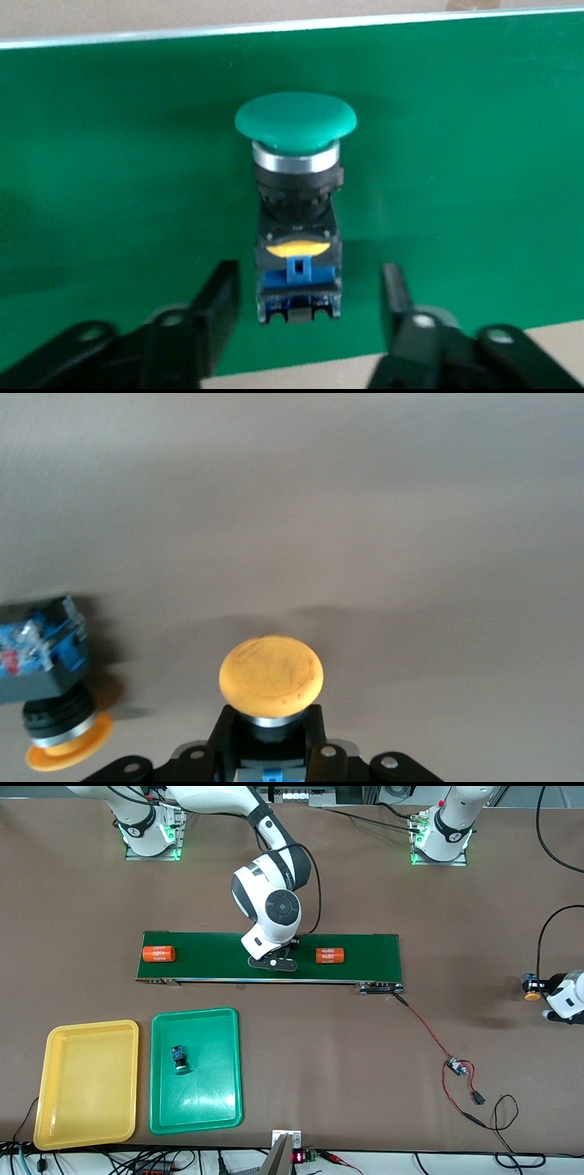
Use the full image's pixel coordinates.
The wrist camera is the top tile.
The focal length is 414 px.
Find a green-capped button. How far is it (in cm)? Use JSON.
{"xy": [295, 198], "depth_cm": 13.2}
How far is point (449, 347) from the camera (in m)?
0.109
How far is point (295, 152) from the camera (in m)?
0.128
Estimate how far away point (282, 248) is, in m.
0.133
